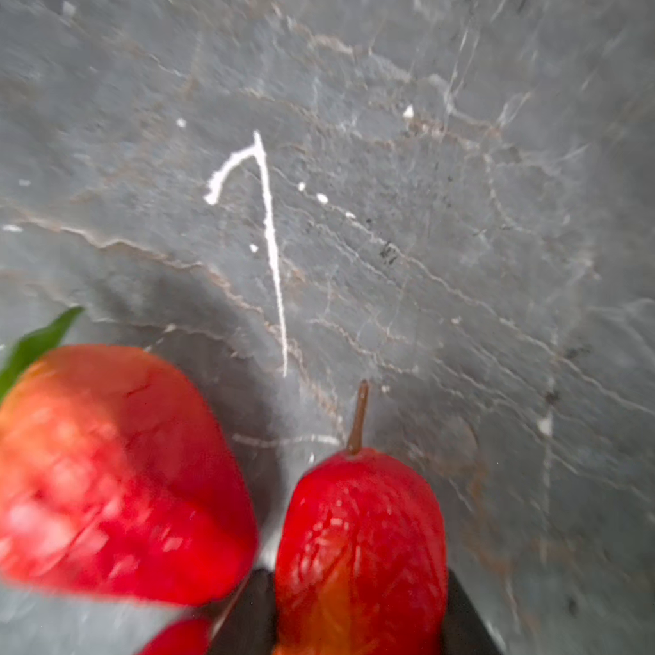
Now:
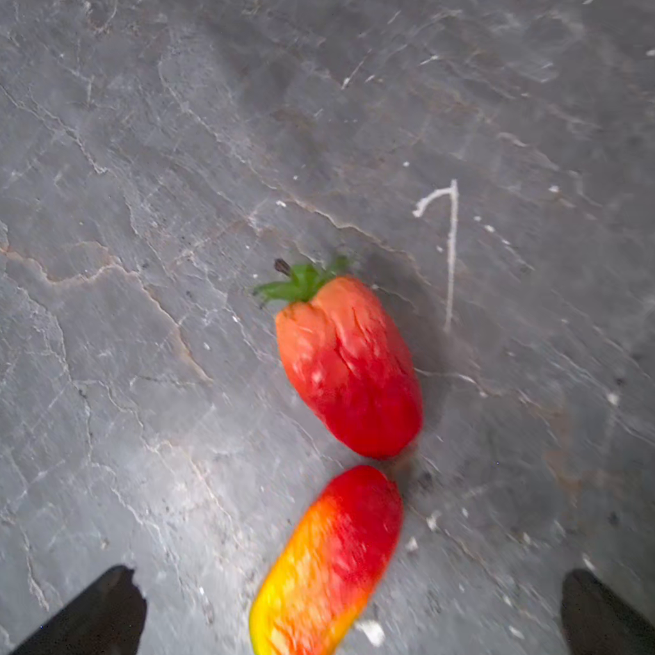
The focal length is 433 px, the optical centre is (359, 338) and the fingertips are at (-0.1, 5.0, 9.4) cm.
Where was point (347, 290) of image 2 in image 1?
[38, 391]
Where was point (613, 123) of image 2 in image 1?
out of view
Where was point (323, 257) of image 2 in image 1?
[87, 297]
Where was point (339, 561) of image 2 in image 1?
out of view
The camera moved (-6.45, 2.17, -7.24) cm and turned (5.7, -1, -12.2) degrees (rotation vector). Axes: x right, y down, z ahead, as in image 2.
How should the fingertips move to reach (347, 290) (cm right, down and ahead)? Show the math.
In image 1: (38, 391)
Lens distortion: small
Corrected for the turn = (38, 391) rotated by (-5.7, 1, 12.2) degrees = (38, 365)
Disparity in x = 38 - 347 = -309 px
Pixels from centre = 38 - 359 = -321 px
Depth = (focal length * move right - pixels from centre * move ahead) / disparity = (433 * (-6.45) - (-321) * (-7.24)) / (-309) = (-2792.85 - 2324.04) / (-309) = -5116.89 / (-309) = 16.6 cm
Right of the camera = (x - centre x) * depth / focal length = (347 - 359) * 16.6 / 433 = -0.5 cm
Down from the camera = (y - centre y) * depth / focal length = (290 - 338) * 16.6 / 433 = -1.8 cm
From the fingertips = (right, down, depth) - fingertips = (-0.5, -1.8, 16.6) - (-0.1, 5.0, 9.4) = (-0.4, -6.8, 7.2) cm
Between the fingers? no
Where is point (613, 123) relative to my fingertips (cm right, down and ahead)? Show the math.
In image 1: out of view, so can't triangulate
Depth ≈ 20.8 cm
Right of the camera ≈ 12.2 cm
Down from the camera ≈ -9.7 cm
From the fingertips = (right, down, depth) - fingertips = (12.2, -9.7, 20.8) - (-0.1, 5.0, 9.4) = (12.3, -14.7, 11.4) cm
Between the fingers? no
